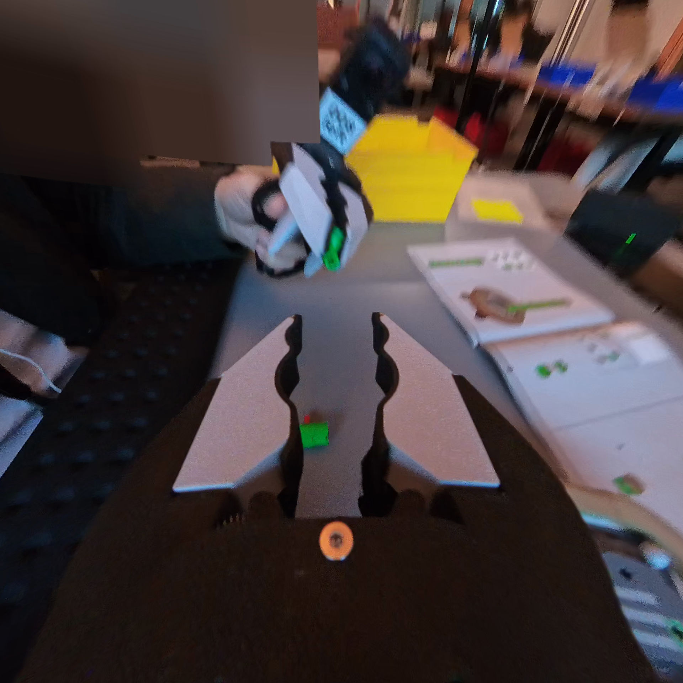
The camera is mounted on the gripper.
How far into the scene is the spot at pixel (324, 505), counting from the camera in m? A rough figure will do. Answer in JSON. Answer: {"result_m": 0.19}
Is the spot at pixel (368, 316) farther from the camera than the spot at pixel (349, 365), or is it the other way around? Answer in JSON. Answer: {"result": "spot at pixel (368, 316)"}
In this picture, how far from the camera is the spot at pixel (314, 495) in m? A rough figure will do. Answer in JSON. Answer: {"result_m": 0.19}
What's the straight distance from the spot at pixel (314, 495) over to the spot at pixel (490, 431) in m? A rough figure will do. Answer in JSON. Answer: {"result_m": 0.15}
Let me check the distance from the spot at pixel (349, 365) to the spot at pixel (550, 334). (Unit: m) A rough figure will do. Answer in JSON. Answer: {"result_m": 0.21}
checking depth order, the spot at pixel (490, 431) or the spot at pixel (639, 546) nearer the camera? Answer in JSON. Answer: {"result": "spot at pixel (490, 431)"}
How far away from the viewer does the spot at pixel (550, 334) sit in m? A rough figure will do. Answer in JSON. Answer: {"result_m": 0.29}
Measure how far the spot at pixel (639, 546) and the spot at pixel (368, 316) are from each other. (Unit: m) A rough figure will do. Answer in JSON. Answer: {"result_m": 0.24}
